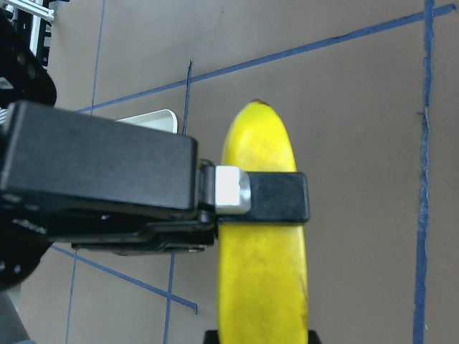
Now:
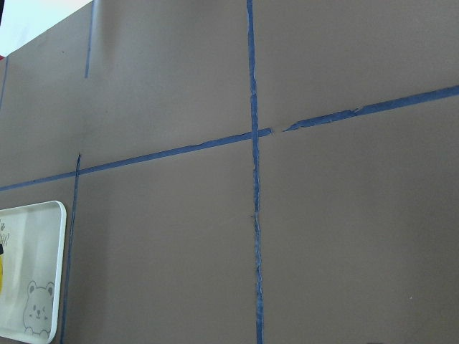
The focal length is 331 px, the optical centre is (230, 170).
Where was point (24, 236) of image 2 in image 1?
hidden
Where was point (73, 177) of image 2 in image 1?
[184, 85]
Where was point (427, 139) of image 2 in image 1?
out of view
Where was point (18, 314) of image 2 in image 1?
hidden
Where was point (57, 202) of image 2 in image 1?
[167, 111]
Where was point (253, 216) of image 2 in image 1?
[421, 113]
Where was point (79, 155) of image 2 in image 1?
[191, 62]
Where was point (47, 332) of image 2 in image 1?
hidden
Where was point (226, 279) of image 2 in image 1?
[376, 184]
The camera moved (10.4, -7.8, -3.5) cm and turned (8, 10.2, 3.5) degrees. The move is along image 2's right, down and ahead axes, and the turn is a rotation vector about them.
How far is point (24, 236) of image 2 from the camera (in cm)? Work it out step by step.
Match in image 1: hidden, so can't triangulate
Depth by eye ≈ 71.8 cm
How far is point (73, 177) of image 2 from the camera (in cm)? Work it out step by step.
Match in image 1: (184, 85)
Lens distortion: small
Corrected for the turn = (184, 85) rotated by (-8, -10.2, -3.5) degrees = (120, 135)
Disparity in x = 120 - 73 = 47 px
Pixels from centre = 120 - 230 = -110 px
Depth = (focal length × move right - pixels from centre × move ahead) / disparity = (331 × 10.4 - (-110) × (-3.5)) / 47 = (3442.4 - 385) / 47 = 3057.4 / 47 = 65.1 cm
